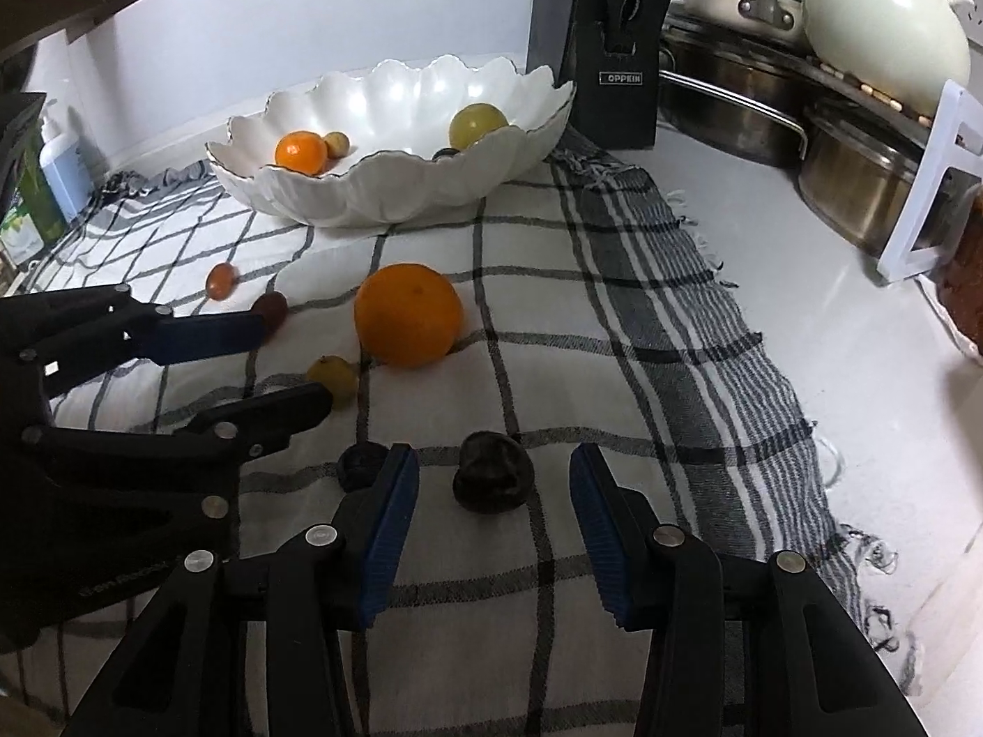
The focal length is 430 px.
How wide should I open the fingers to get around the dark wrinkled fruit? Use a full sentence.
The dark wrinkled fruit is approximately 2.5 centimeters in width.
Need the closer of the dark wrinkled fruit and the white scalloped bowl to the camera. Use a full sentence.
The dark wrinkled fruit and the white scalloped bowl differ in depth, and the closer of them is the dark wrinkled fruit.
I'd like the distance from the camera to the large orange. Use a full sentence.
Relative to the camera, the large orange sits at a depth of 16.6 centimeters.
